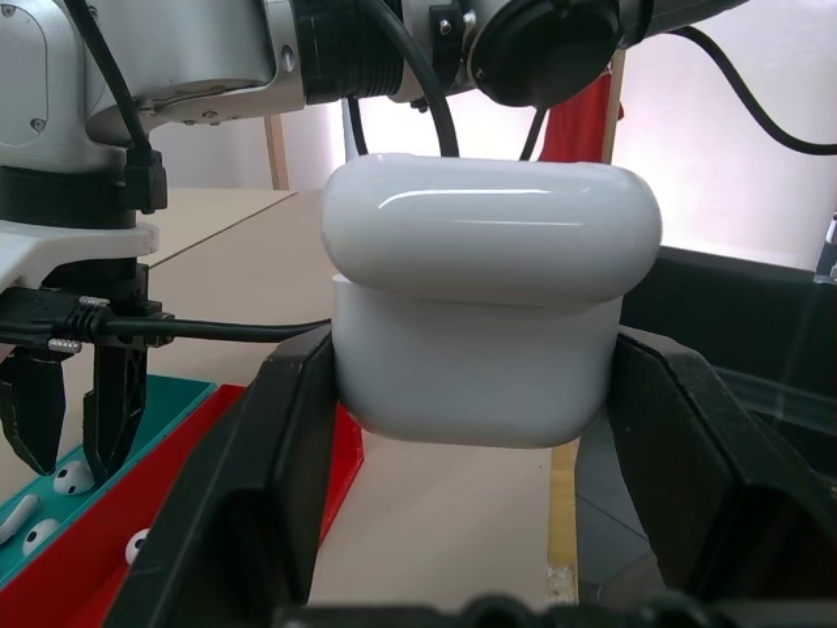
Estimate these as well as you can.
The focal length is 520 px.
[request] What does the case measure across? [centimeters] A rough figure will do.
[reply] Just about 5cm.
[request] Give me the depth of the case. [centimeters] A rough figure will do.
[reply] Looks like 8cm.
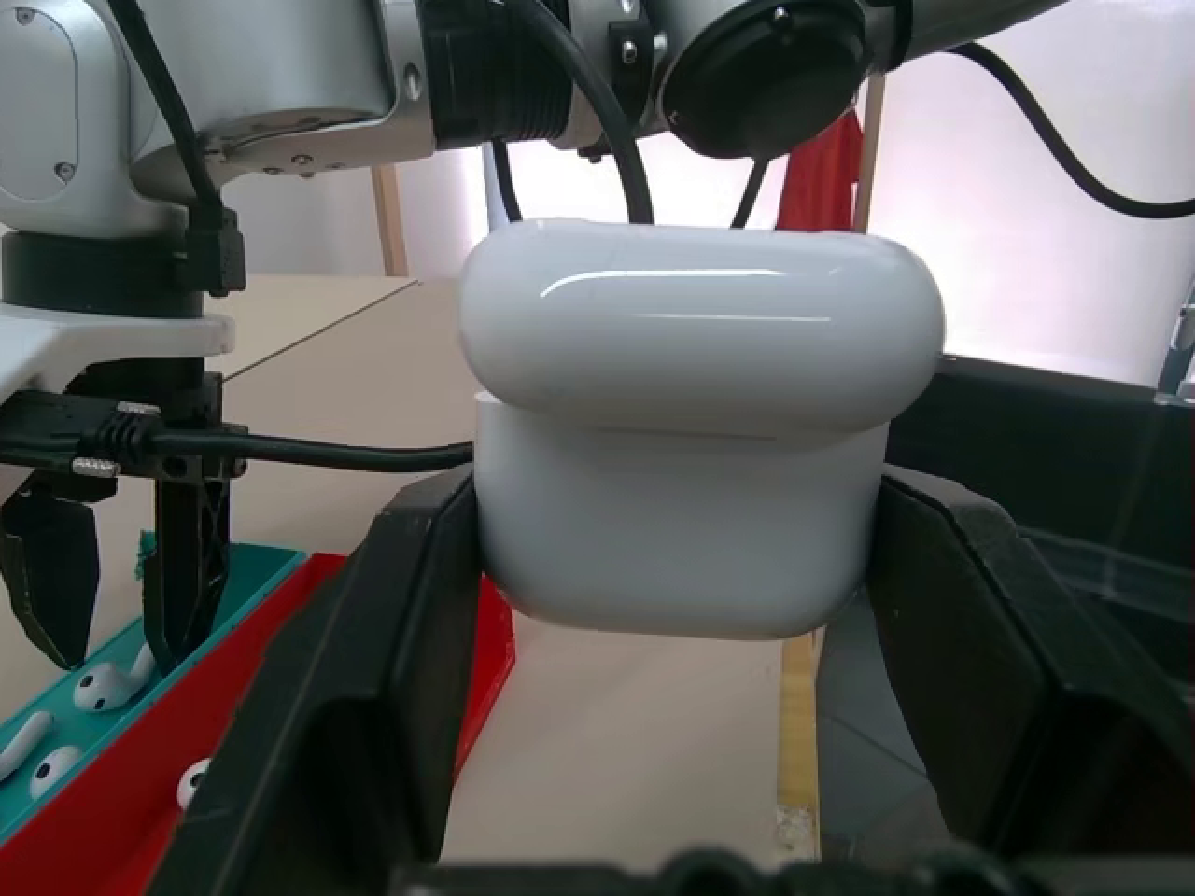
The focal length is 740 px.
[request] What does the white case measure across? [centimeters] A rough figure will do.
[reply] Just about 5cm.
[request] Give me the depth of the white case. [centimeters] A rough figure will do.
[reply] Looks like 8cm.
